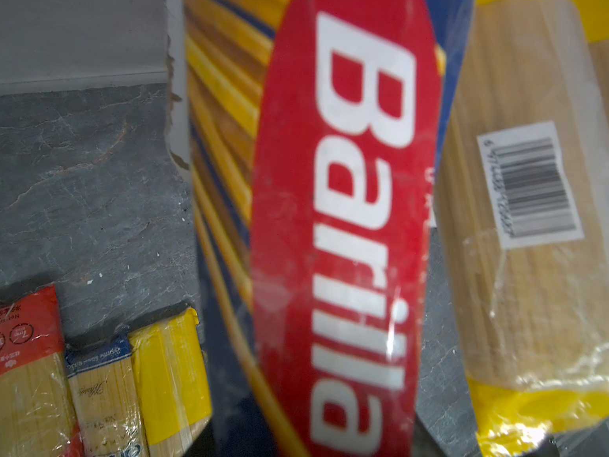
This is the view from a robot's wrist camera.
To slide the Barilla pack at (300, 337) until it touches the red-ended pack at (29, 414), which way, right or left, must the Barilla pack at (300, 337) be pushed as seen in the image?
A) right B) left
B
If you trim the photo inward from its left edge, which gets cut off first, the red-ended pack at (29, 414) or the Barilla pack at (300, 337)?
A) the red-ended pack B) the Barilla pack
A
